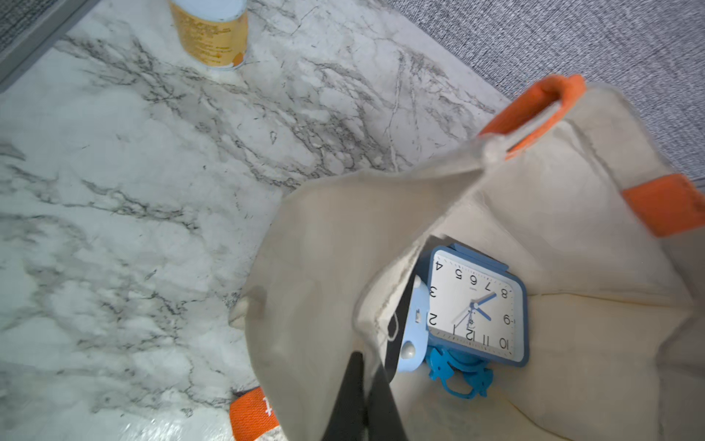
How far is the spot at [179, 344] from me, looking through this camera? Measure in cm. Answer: about 22.4 cm
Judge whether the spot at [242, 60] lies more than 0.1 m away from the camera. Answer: yes
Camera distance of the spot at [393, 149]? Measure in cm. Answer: about 37.0 cm
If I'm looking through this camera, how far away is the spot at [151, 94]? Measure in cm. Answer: about 25.8 cm
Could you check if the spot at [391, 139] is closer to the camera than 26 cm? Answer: no
